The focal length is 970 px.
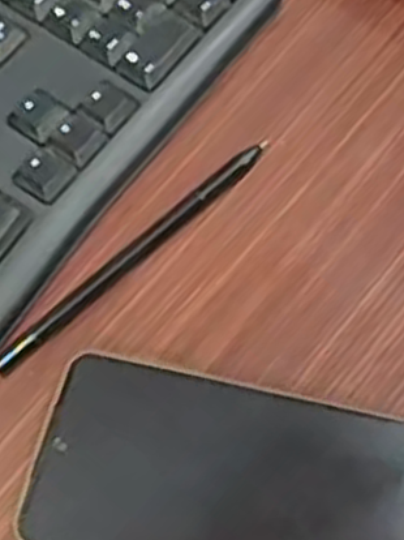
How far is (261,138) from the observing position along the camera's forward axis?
0.407 meters

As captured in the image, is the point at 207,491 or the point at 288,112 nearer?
the point at 207,491

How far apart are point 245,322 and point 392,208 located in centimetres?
7.9

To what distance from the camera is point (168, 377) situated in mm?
352

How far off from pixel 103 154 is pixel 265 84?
0.251 ft

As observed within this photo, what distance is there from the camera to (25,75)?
41.0cm

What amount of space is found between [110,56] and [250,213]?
8.7cm

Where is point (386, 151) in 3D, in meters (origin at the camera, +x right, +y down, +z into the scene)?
(0.076, -0.048, 0.408)

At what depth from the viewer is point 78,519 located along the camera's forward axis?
329 mm

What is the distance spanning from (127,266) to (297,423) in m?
0.093

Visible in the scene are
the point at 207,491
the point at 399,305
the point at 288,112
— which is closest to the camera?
the point at 207,491

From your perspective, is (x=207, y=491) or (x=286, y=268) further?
(x=286, y=268)

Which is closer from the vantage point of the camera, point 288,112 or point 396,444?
point 396,444

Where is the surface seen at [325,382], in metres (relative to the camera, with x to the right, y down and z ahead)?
(0.046, 0.042, 0.361)

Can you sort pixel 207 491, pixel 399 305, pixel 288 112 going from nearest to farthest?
pixel 207 491 → pixel 399 305 → pixel 288 112

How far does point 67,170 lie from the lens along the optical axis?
391mm

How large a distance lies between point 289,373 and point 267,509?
0.056m

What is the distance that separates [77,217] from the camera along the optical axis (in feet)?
1.269

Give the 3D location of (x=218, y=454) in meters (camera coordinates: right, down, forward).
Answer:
(0.006, 0.065, 0.339)

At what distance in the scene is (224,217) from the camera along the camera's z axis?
392 mm

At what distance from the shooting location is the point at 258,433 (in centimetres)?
34.1

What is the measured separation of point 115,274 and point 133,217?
0.025m

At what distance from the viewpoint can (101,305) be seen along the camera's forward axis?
0.376m
